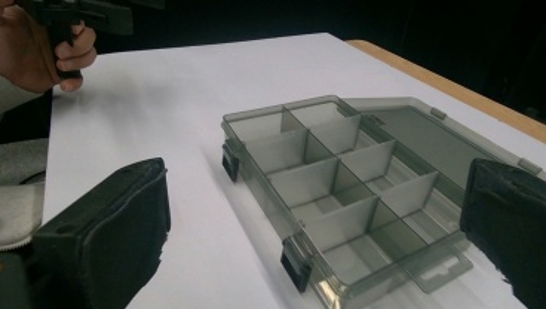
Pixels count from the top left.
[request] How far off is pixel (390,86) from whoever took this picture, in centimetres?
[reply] About 47.3 centimetres.
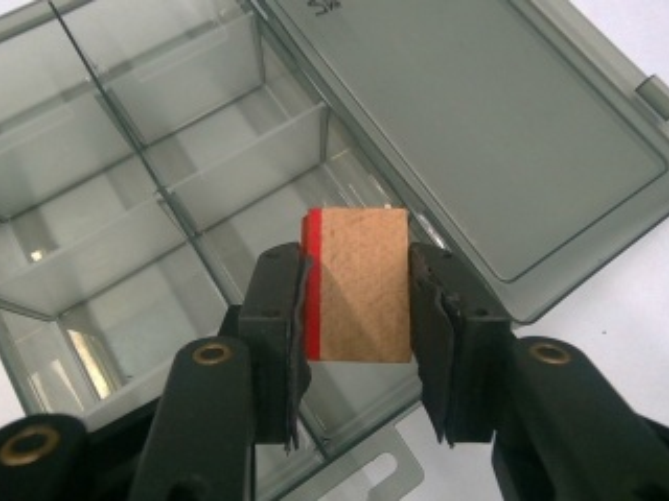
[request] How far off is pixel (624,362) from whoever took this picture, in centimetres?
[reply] About 17.8 centimetres.
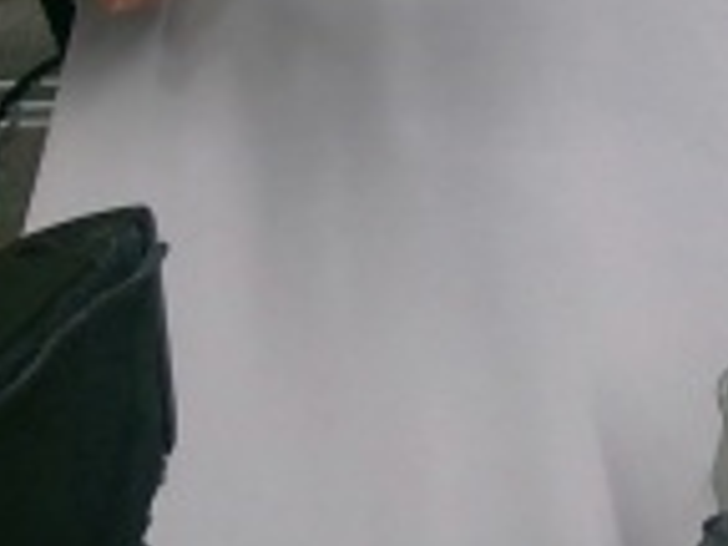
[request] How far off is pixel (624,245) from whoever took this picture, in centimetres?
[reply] About 27.2 centimetres.
